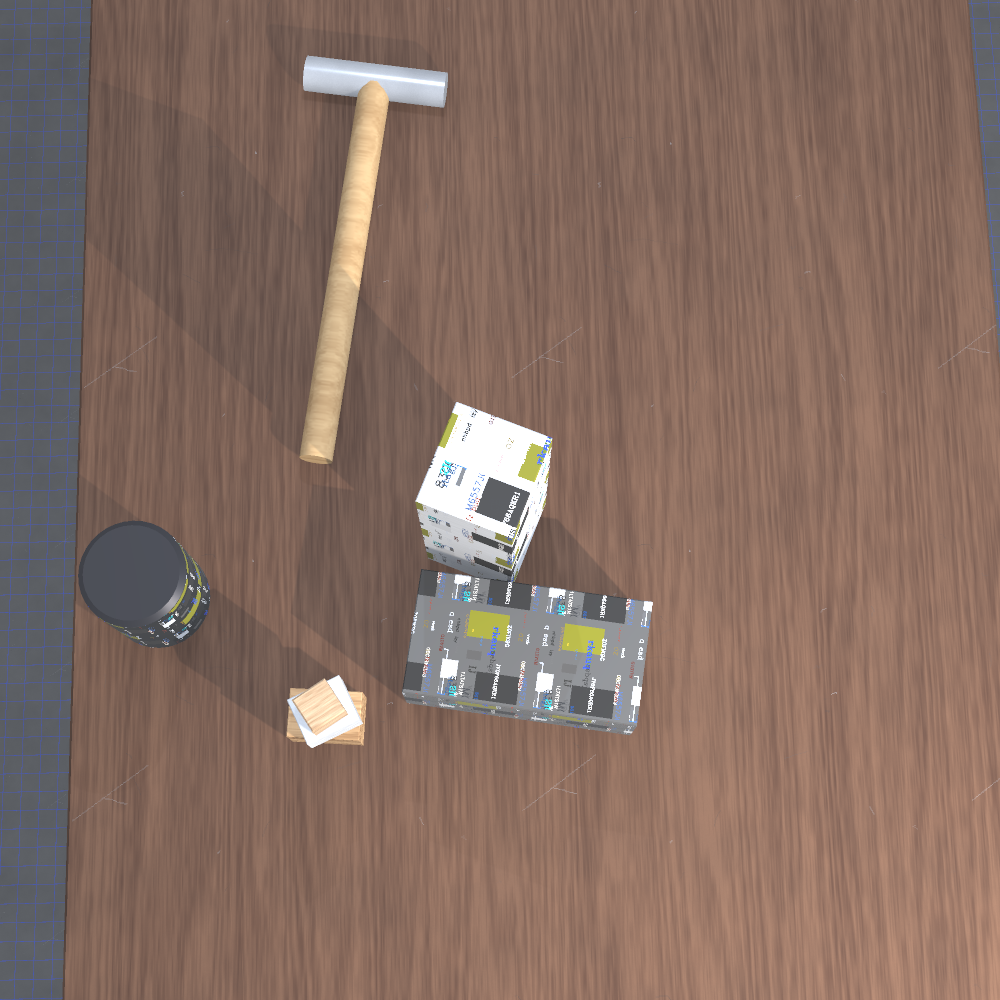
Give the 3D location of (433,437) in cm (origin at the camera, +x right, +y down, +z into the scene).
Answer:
(-5.0, -4.7, 135.8)

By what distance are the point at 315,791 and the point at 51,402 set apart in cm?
109.3

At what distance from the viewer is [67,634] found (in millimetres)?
2187

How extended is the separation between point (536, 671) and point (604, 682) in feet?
0.156

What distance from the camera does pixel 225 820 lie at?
4.255 ft

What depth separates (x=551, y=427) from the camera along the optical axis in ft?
4.461

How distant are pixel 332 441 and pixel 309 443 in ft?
0.058

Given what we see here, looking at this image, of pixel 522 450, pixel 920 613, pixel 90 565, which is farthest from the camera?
pixel 920 613

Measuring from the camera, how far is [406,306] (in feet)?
4.530

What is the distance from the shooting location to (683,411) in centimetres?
136.2

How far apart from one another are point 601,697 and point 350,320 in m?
0.347

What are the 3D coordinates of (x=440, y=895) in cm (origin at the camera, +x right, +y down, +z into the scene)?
(-4.2, 28.2, 128.5)

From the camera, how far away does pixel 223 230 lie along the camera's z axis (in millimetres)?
1394

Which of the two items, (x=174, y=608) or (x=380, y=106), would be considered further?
(x=380, y=106)

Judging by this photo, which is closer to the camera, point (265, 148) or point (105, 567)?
point (105, 567)

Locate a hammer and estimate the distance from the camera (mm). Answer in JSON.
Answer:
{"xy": [353, 222], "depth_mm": 1368}

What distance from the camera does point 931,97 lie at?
141.7 cm

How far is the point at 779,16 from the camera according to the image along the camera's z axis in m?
1.432
